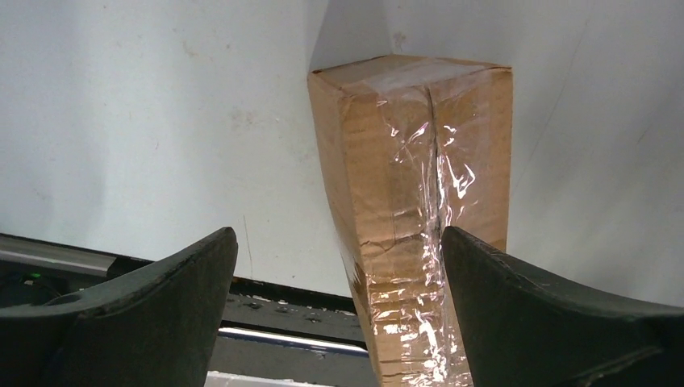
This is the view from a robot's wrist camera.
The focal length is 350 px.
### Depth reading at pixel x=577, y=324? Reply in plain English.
Estimated at 6.5 centimeters.

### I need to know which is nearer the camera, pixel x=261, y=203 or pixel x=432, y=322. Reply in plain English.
Pixel x=432, y=322 is closer.

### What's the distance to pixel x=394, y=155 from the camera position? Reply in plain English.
Maybe 14.5 centimeters.

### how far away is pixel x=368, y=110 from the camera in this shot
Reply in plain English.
Approximately 13.7 centimeters.

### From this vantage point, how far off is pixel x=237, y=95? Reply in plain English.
29.1 centimeters, roughly.

